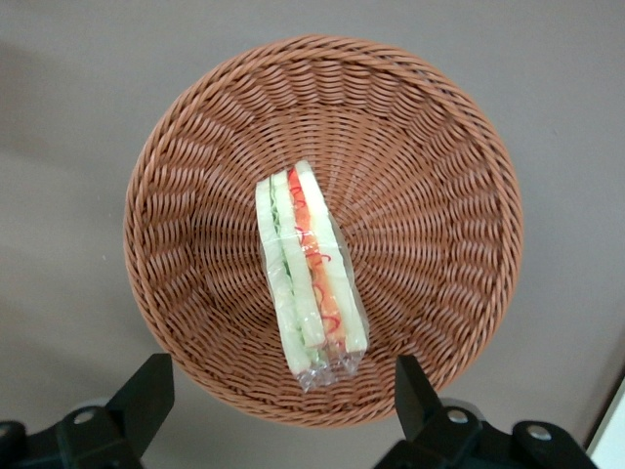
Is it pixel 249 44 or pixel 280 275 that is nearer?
pixel 280 275

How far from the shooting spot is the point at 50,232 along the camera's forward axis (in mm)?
329

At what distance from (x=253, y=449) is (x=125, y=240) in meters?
0.24

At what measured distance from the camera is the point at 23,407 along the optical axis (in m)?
0.36

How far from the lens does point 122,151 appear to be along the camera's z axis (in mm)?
316

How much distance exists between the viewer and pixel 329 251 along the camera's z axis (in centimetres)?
24.1

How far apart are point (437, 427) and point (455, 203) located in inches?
9.24

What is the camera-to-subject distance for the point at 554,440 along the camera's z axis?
92 mm

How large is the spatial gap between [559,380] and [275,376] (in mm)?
267

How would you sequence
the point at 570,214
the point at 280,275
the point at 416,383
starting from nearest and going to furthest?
the point at 416,383 → the point at 280,275 → the point at 570,214

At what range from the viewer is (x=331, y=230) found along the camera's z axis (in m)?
0.25

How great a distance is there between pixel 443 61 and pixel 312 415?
303 millimetres

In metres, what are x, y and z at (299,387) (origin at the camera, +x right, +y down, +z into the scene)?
(-0.013, 0.125, 0.319)

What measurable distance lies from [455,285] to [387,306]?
2.32 inches

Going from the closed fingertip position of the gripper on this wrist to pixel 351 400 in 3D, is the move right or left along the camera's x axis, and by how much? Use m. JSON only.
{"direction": "right", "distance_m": 0.041}

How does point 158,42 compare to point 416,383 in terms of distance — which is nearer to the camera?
point 416,383

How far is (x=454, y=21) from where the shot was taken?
0.30 meters

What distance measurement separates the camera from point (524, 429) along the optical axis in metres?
0.10

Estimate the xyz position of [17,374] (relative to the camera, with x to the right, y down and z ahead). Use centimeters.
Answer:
(-28.1, 12.7, 35.5)

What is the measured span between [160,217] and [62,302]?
14.4cm

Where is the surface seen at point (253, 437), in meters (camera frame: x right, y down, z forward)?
(-0.060, 0.193, 0.368)

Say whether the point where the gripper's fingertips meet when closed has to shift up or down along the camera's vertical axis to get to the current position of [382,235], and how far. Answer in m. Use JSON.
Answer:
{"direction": "up", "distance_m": 0.055}

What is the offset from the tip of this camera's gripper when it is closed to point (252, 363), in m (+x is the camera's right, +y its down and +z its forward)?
(-0.041, 0.053, 0.157)

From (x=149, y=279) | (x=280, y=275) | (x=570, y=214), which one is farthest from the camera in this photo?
(x=570, y=214)

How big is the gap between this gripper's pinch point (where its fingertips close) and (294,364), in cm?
5.2

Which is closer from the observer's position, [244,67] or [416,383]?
[416,383]

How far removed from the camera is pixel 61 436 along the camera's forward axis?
0.319 feet
